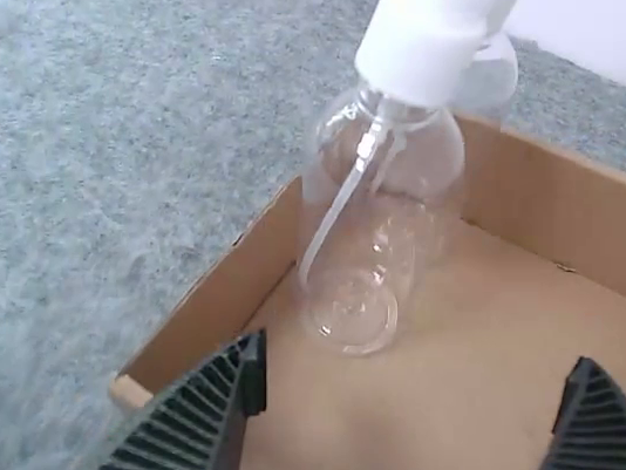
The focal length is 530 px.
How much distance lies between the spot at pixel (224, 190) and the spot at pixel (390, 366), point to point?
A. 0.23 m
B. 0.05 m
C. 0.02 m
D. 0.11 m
D
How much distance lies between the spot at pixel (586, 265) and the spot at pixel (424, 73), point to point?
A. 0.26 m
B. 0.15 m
B
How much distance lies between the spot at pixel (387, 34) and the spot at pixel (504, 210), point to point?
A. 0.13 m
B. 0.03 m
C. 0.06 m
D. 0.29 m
A
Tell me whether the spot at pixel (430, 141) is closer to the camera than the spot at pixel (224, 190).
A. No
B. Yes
B
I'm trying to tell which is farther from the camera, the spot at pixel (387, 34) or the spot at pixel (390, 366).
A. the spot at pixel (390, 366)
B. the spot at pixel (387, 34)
A
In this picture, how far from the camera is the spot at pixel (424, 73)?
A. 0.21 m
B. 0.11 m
B
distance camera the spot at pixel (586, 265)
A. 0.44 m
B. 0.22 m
B
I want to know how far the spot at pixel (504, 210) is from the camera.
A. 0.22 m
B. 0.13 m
A
